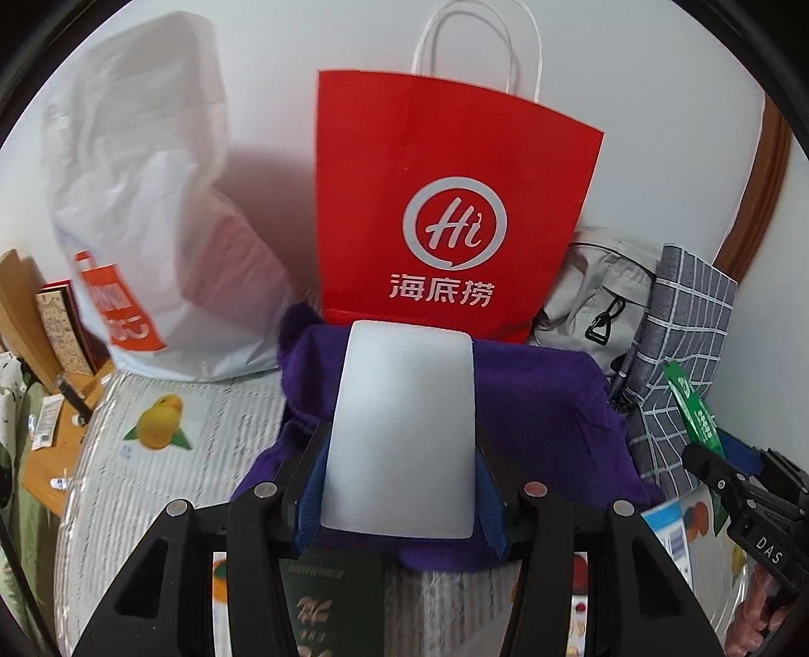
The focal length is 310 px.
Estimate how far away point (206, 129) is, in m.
0.13
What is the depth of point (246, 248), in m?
0.22
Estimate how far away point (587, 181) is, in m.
0.20
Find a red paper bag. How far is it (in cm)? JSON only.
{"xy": [453, 190], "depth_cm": 21.0}
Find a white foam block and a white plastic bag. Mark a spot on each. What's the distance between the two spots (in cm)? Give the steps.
White foam block: pixel (400, 471), depth ≈ 10.2 cm
White plastic bag: pixel (186, 297), depth ≈ 17.5 cm
Gap in the image plane ≈ 16.5 cm
Depth gap = 17.5 - 10.2 = 7.3 cm
Distance = √(gap in the image plane² + depth gap²) = √(16.5² + 7.3²) = 18.0 cm
